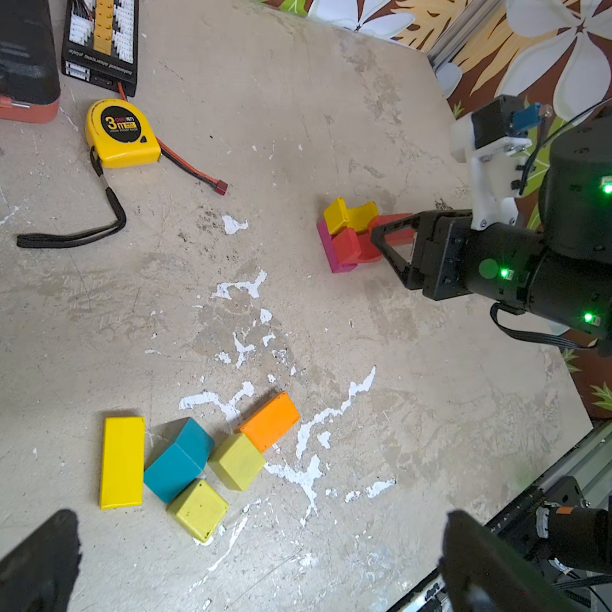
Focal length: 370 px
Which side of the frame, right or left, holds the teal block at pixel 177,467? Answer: left
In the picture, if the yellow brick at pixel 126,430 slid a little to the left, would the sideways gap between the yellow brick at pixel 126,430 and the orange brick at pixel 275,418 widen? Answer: yes
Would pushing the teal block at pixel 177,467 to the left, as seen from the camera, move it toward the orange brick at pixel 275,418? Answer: no
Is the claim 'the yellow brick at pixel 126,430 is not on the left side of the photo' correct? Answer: no
